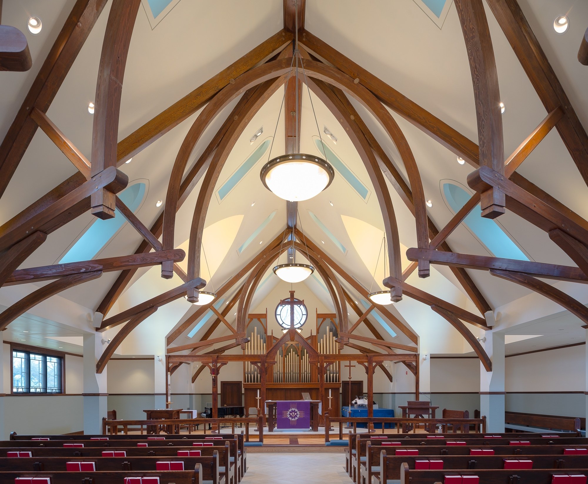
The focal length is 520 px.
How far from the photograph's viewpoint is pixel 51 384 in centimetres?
1739

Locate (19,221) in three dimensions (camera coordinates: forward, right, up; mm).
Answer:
(7219, -3828, 291)

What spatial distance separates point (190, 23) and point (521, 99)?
483cm

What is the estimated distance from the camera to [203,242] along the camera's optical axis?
1620 centimetres

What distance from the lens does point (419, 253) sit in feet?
28.7

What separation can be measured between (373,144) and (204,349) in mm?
15512

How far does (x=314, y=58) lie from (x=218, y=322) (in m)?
14.4

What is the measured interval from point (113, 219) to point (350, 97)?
5.35 m

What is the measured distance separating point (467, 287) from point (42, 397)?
1315 cm

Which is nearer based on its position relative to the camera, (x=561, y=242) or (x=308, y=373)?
(x=561, y=242)

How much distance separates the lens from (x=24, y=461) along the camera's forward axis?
19.7 ft

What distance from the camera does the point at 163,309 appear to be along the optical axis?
17.5 m

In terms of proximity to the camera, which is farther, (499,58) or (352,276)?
(352,276)

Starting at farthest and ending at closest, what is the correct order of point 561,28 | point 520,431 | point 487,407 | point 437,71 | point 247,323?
point 247,323, point 520,431, point 487,407, point 437,71, point 561,28

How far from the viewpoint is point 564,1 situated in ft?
18.7

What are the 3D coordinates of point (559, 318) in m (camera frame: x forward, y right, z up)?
(11.21, 5.75, -1.67)

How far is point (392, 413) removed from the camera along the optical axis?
21250 mm

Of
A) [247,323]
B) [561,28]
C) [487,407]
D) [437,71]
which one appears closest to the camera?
[561,28]

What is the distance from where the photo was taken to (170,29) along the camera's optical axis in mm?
7422

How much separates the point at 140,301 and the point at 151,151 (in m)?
9.00

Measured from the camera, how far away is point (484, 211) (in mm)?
6246

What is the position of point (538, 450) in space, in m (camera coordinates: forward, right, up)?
(7.54, 3.56, -3.04)

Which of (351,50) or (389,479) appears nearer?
(389,479)
